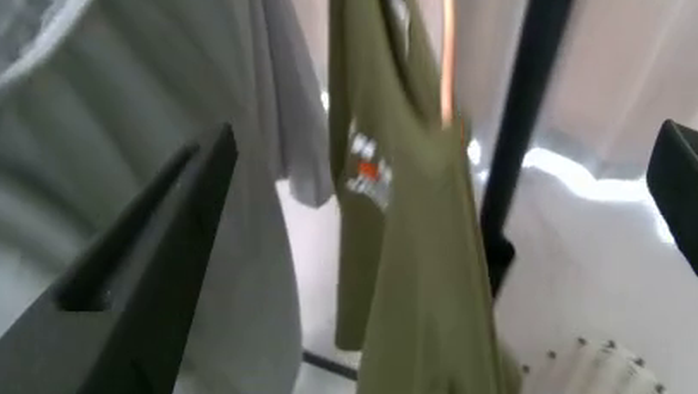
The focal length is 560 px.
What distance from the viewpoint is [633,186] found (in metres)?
1.284

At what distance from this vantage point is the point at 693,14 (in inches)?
34.30

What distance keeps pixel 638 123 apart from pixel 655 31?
241 mm

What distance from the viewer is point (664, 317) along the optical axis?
1137mm

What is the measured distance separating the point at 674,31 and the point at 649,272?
1.799ft

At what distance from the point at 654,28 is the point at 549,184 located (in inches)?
19.59

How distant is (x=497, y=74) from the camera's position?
3.689 ft

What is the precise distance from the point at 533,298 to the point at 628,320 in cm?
20.1

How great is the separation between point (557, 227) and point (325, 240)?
542 mm

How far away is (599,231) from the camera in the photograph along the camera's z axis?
125.9 centimetres

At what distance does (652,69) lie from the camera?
99.4 centimetres

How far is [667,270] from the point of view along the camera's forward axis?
3.902 ft

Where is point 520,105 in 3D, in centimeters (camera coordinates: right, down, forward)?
(10.6, -5.6, 33.3)

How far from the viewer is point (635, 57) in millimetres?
988

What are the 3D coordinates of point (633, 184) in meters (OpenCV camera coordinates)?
(0.690, -0.027, 1.282)

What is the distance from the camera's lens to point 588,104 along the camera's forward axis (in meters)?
1.123

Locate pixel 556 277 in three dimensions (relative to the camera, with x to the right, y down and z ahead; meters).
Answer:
(0.463, 0.181, 1.212)
